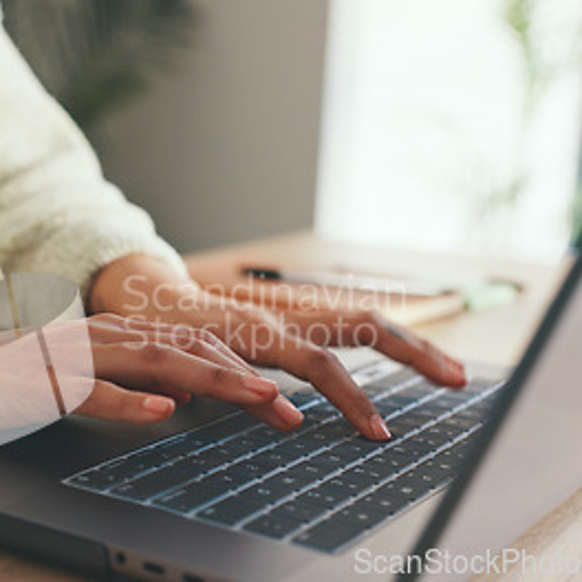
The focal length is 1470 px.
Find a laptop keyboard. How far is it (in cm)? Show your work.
Pixel: (307, 466)
Endpoints: (69, 483), (479, 426)
Span in pixels = √((479 − 69)² + (483 − 426)²) = 414 px
True span ≈ 17.0 cm
Depth = focal length × true span ÷ span in pixels = 1470 × 17.0 ÷ 414 = 60.4 cm
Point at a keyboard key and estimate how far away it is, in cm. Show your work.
Pixel: (153, 483)
Endpoints: (113, 492), (195, 475)
Span in pixels = √((195 − 113)² + (492 − 475)²) = 84 px
True span ≈ 3.3 cm
Depth = focal length × true span ÷ span in pixels = 1470 × 3.3 ÷ 84 = 57.8 cm
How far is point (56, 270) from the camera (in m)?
0.925
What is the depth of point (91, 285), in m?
0.909
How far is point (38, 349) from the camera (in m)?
0.669
